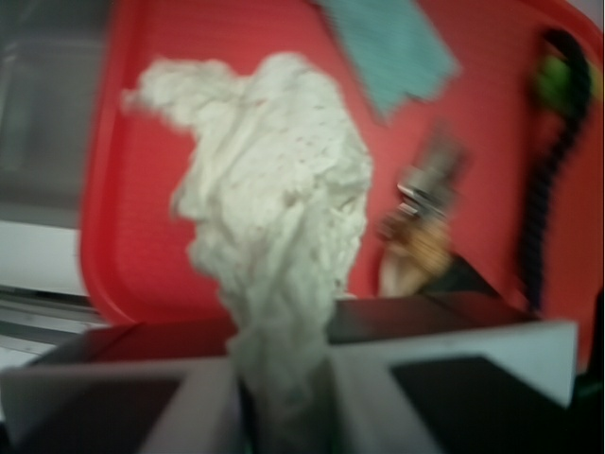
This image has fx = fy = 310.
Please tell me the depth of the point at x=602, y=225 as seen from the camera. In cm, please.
21.7
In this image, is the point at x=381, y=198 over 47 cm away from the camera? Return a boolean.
false
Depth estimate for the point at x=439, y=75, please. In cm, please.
19.7
